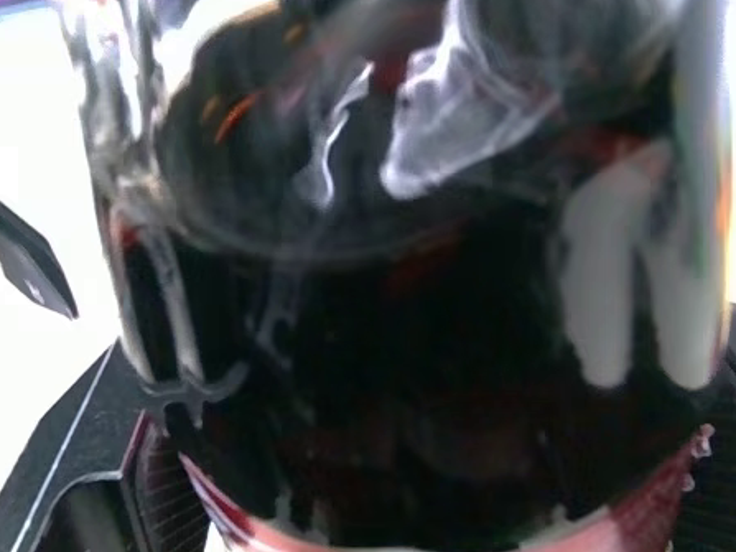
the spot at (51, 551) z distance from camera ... 0.056 metres
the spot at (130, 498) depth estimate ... 0.060 metres
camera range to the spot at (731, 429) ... 0.067 metres
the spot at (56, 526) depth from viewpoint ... 0.056 metres
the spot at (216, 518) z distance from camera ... 0.065 metres
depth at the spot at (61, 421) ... 0.063 metres
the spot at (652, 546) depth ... 0.069 metres
